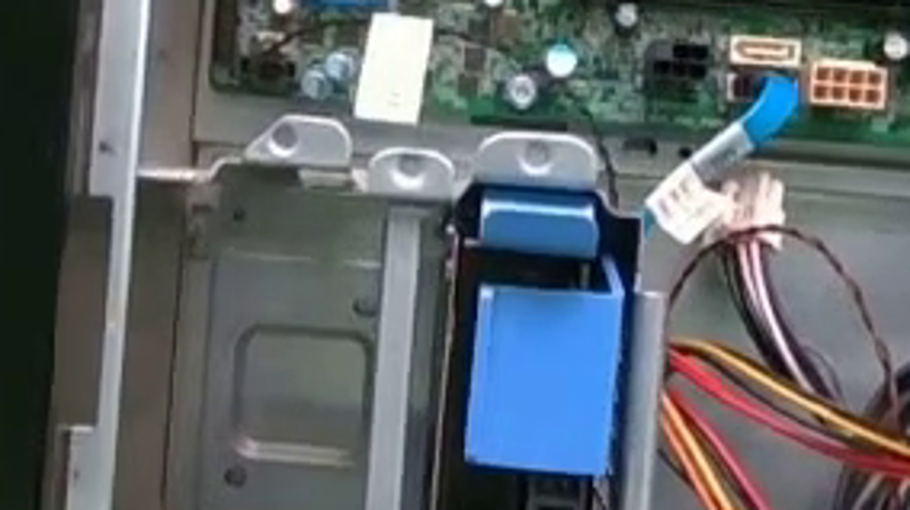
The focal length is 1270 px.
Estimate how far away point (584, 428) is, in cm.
18.4
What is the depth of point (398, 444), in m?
0.19
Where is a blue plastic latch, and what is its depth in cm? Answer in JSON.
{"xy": [546, 357], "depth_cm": 18.3}
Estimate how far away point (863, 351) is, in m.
0.33
